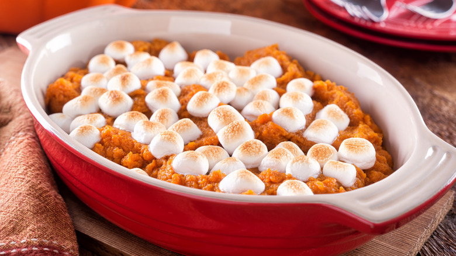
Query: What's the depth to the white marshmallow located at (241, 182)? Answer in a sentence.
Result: The white marshmallow located at (241, 182) is at a depth of 15.6 inches.
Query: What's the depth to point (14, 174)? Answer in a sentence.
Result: Point (14, 174) is at a depth of 17.7 inches.
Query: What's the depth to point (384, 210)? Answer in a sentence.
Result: Point (384, 210) is at a depth of 14.0 inches.
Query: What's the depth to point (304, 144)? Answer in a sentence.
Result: Point (304, 144) is at a depth of 18.3 inches.
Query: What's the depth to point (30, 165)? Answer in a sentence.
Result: Point (30, 165) is at a depth of 17.9 inches.
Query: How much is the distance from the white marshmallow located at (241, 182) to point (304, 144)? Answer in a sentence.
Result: The direct distance between the white marshmallow located at (241, 182) and point (304, 144) works out to 3.3 inches.
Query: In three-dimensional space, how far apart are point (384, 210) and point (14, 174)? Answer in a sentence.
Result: In the real scene, point (384, 210) and point (14, 174) are separated by 9.3 inches, point to point.
